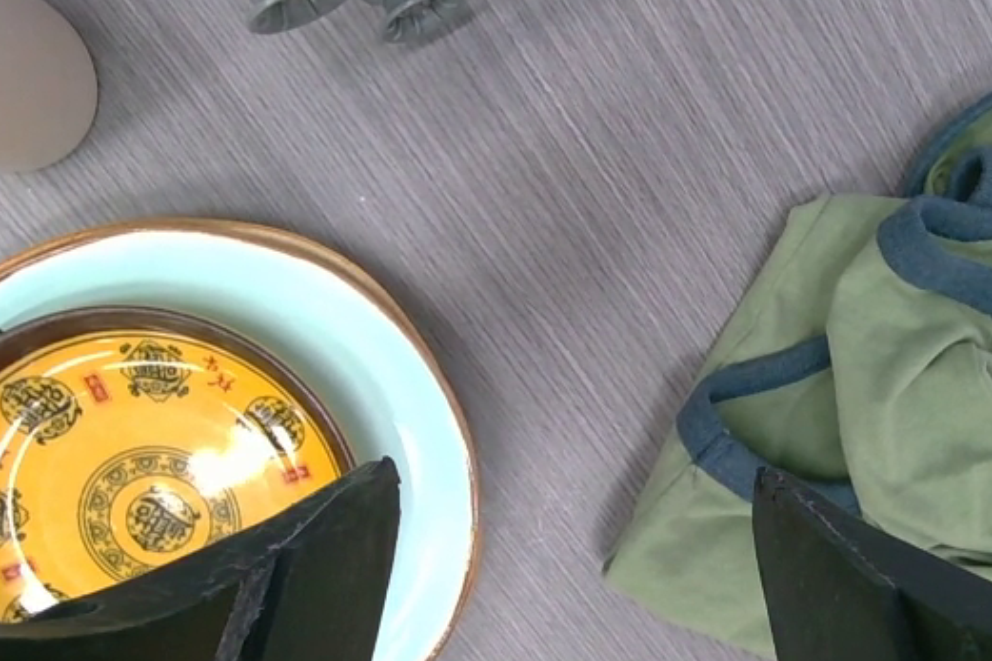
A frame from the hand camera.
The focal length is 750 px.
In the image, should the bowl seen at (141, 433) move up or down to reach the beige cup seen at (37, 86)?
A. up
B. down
A.
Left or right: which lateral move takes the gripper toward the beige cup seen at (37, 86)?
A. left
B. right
A.
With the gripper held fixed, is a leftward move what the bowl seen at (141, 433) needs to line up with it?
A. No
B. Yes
A.
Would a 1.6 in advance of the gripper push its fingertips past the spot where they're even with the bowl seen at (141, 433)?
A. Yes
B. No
B.
